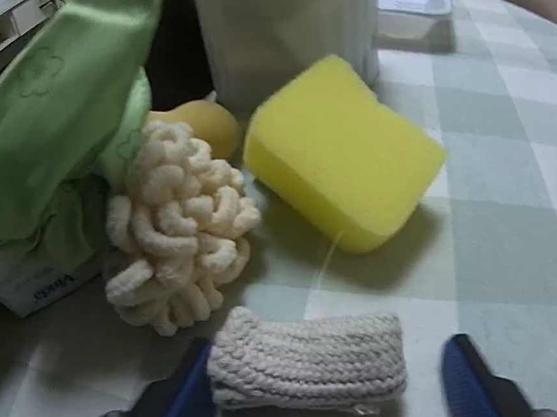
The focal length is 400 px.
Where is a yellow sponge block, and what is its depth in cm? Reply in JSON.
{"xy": [341, 162], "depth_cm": 13.1}
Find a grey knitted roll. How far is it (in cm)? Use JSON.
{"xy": [309, 366], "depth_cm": 10.0}
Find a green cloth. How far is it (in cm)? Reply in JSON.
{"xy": [64, 98], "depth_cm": 7.6}
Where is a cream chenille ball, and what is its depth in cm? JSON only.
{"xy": [180, 220], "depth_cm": 10.4}
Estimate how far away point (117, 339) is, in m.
0.13
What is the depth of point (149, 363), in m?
0.12
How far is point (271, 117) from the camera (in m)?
0.13
